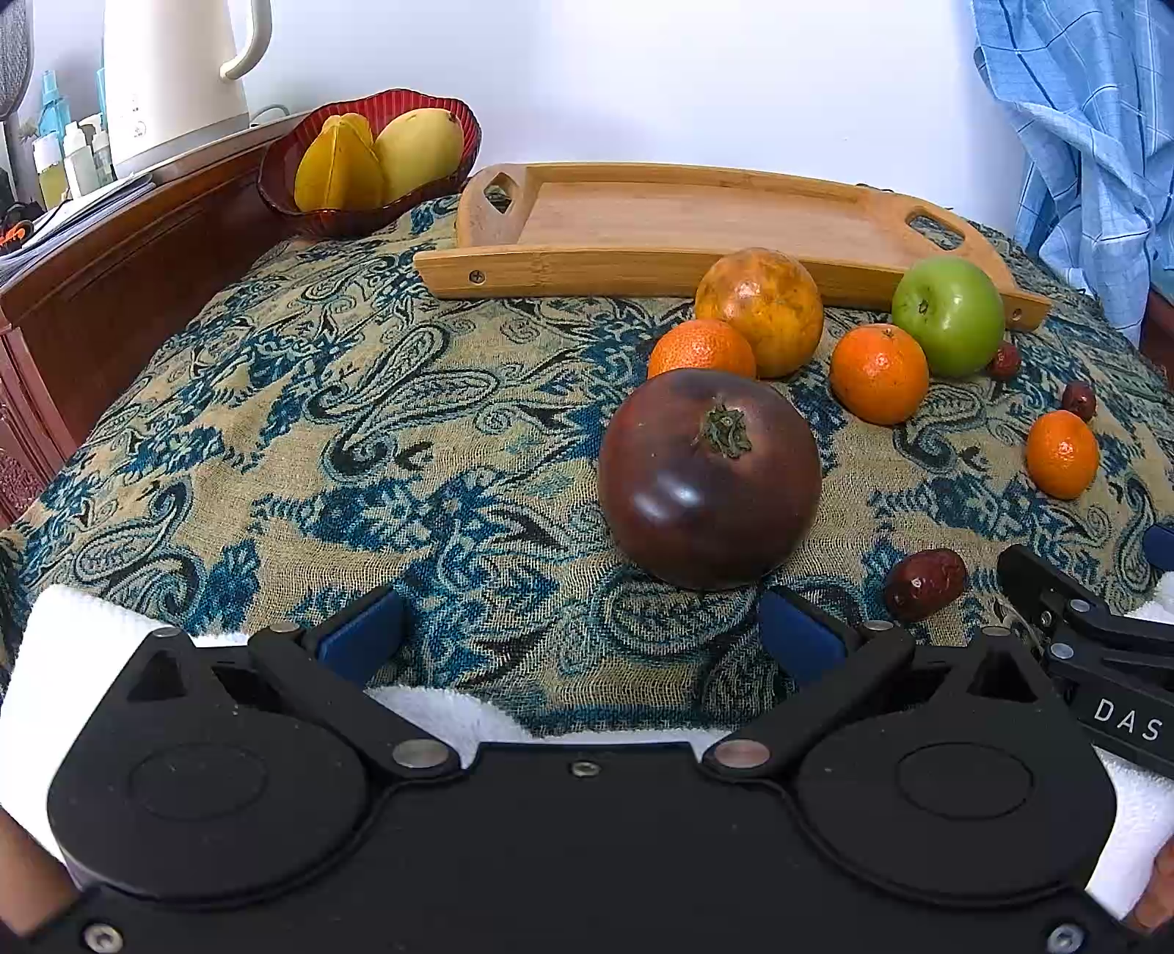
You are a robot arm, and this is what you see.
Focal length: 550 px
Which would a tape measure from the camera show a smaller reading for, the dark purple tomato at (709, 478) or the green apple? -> The dark purple tomato
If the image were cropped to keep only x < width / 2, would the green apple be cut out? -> Yes
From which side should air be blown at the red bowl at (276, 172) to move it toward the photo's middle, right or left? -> Left
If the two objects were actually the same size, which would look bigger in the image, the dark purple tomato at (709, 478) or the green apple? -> The dark purple tomato
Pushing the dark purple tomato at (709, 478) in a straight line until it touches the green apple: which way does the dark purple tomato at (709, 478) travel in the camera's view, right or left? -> Right
